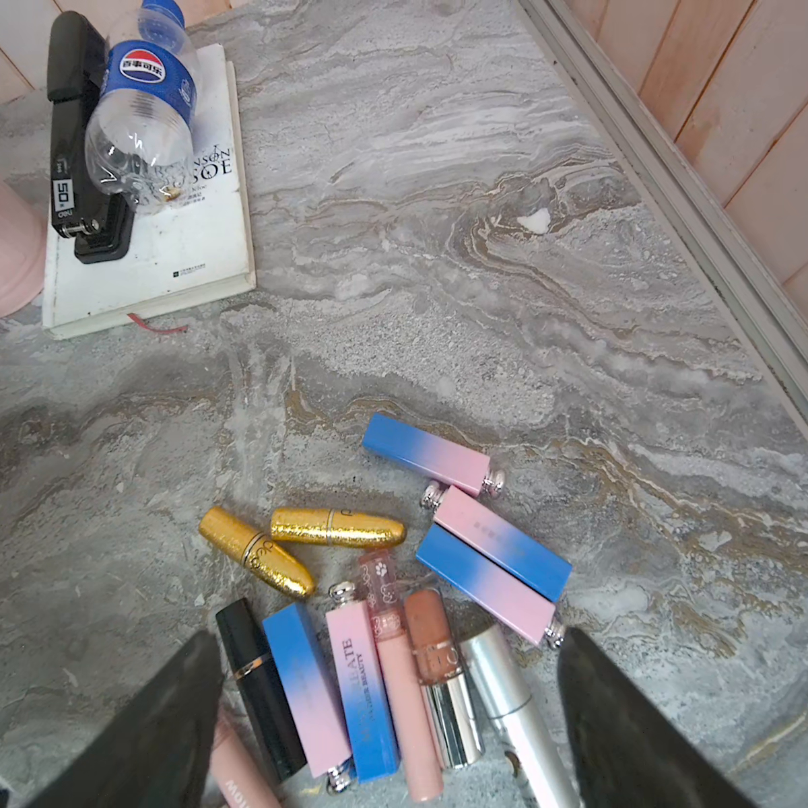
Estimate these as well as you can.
Is the book on the gripper's right or left side?
left
Is the bottle at pixel (x=137, y=132) on the gripper's right or left side?
left
Is the stapler on the gripper's right or left side?
left
Is the lipstick at pixel (x=446, y=694) on the gripper's right or left side?
right
